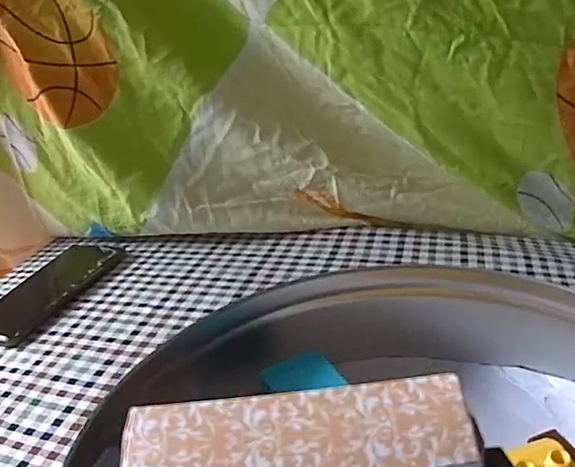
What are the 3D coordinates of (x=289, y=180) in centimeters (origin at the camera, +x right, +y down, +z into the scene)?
(0.1, -4.9, 46.2)

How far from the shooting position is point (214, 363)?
0.230m

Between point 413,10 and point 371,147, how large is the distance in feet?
0.421

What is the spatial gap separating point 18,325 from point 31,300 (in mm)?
42

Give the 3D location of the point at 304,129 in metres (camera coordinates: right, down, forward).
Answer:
(0.014, -0.092, 0.441)

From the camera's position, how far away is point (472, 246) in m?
0.433

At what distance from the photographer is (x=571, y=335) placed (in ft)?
0.762

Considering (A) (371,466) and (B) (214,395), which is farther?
(B) (214,395)

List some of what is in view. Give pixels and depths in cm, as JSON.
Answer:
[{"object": "round metal tray", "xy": [400, 285], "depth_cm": 26.4}, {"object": "phone", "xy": [42, 294], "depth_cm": 40.2}]

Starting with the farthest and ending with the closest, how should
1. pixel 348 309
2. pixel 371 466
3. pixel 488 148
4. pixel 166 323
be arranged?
pixel 488 148
pixel 166 323
pixel 348 309
pixel 371 466

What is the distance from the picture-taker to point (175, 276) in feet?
1.395

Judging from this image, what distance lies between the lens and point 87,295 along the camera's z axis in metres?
0.405

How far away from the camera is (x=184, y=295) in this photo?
1.290ft

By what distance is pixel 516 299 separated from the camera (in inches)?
9.63

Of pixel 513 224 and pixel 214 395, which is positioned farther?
pixel 513 224

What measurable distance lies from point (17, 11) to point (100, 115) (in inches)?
5.53

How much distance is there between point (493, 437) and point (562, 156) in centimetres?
27.7

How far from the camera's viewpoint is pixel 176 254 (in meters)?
0.466
